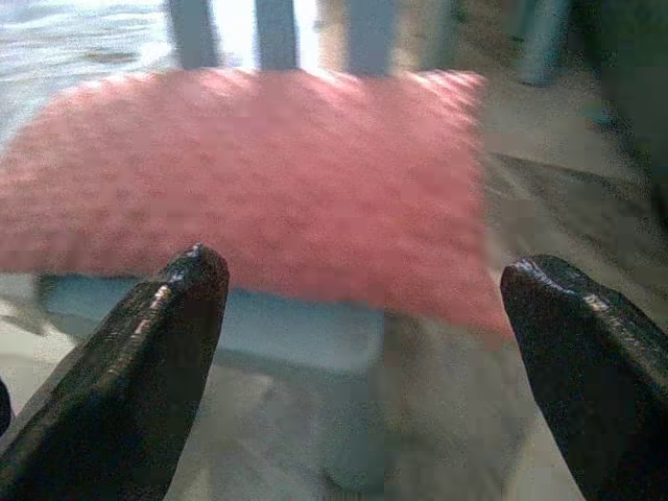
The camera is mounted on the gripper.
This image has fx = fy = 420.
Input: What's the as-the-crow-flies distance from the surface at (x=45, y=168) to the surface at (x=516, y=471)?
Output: About 56.3 centimeters, straight-line.
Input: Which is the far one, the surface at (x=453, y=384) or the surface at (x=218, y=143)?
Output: I think the surface at (x=453, y=384).
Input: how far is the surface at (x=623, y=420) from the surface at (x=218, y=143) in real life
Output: ~26.7 centimeters
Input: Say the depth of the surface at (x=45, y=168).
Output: Looks like 30.6 centimeters.
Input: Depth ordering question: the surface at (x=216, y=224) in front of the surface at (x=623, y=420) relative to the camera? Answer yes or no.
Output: no
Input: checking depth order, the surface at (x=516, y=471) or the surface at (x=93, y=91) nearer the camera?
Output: Should be the surface at (x=93, y=91).
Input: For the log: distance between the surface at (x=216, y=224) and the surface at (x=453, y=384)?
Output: ~42.3 centimeters
